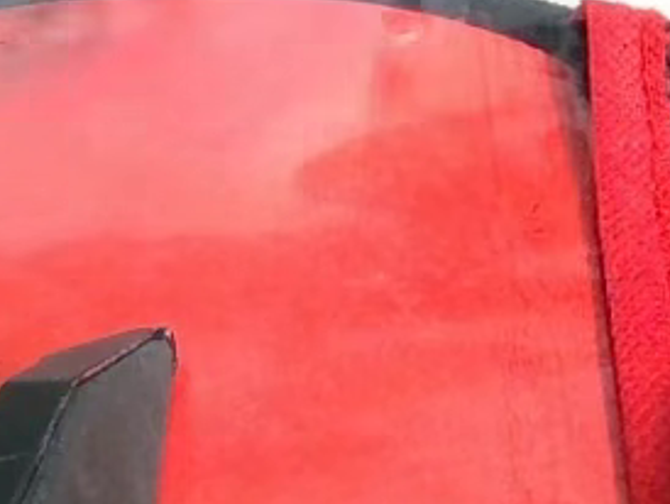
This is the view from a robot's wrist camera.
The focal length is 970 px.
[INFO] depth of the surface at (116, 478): 0.09 m
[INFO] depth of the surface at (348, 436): 0.10 m
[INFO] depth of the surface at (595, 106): 0.12 m
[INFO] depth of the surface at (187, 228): 0.12 m
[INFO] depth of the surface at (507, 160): 0.12 m
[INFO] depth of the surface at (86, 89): 0.13 m
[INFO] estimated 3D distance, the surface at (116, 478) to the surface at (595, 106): 0.07 m
